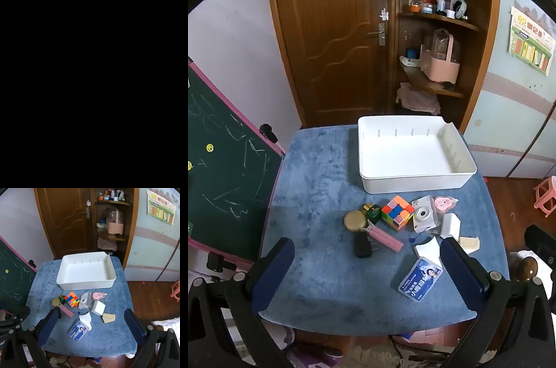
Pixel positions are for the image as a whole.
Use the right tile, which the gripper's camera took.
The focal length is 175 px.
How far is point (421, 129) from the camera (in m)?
0.556
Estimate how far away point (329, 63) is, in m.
1.075
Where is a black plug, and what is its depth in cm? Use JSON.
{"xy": [363, 246], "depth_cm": 37.0}
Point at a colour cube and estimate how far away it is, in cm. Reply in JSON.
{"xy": [397, 213], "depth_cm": 37.4}
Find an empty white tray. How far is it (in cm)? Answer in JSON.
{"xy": [422, 181], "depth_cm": 41.2}
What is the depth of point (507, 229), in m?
1.014
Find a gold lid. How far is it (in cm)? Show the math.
Pixel: (355, 221)
Edge pixels: (343, 221), (366, 220)
Span in the image = √((366 − 343)² + (221 − 220)²) = 23 px
Actual span ≈ 5.4 cm
Distance = focal length × actual span / span in the image = 175 × 5.4 / 23 = 41.1 cm
